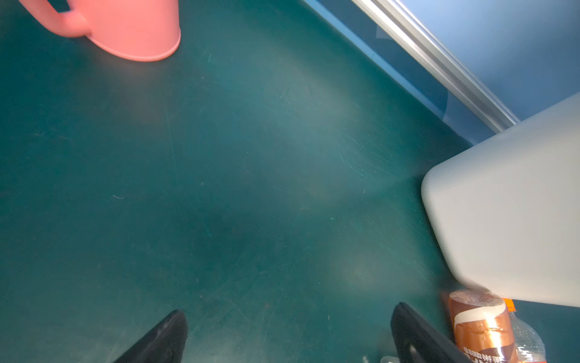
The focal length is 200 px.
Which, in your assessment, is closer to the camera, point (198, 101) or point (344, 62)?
point (198, 101)

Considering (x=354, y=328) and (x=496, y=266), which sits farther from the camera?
(x=496, y=266)

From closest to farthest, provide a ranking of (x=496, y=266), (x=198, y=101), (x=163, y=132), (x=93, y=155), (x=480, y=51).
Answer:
(x=93, y=155) → (x=163, y=132) → (x=198, y=101) → (x=496, y=266) → (x=480, y=51)

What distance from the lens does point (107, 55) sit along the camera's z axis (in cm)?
19.7

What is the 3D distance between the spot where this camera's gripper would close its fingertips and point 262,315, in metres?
0.11

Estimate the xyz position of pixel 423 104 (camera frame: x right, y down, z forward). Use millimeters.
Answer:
(282, -169, 419)

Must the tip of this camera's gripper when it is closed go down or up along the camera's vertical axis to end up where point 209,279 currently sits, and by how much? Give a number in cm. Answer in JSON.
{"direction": "down", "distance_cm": 2.2}

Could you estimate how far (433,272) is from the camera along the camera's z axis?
30.0cm

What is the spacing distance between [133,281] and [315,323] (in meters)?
0.17

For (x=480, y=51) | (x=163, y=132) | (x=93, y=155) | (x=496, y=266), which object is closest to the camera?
(x=93, y=155)

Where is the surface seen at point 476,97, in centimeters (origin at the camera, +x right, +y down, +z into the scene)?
(31.7, -14.9, 34.0)

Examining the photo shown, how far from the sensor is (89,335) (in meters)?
0.14

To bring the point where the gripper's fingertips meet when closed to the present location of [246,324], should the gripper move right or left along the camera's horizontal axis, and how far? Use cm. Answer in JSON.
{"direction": "left", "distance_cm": 3.7}

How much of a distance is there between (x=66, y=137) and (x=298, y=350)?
0.27 metres

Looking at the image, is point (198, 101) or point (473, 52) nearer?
point (198, 101)

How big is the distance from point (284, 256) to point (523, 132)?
0.969 feet

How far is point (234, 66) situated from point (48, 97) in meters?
0.17

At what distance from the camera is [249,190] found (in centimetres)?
21.8

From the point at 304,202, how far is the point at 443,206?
212 millimetres

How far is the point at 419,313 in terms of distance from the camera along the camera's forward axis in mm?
268

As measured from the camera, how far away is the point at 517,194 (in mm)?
226

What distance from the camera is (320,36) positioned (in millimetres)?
339

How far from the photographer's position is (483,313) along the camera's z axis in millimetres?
245

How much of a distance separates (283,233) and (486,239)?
259mm

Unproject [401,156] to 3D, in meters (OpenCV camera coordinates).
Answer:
(0.193, -0.056, 0.343)

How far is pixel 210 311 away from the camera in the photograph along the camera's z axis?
0.573ft

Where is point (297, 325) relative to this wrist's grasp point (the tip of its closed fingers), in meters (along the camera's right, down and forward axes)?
(0.010, 0.073, 0.107)
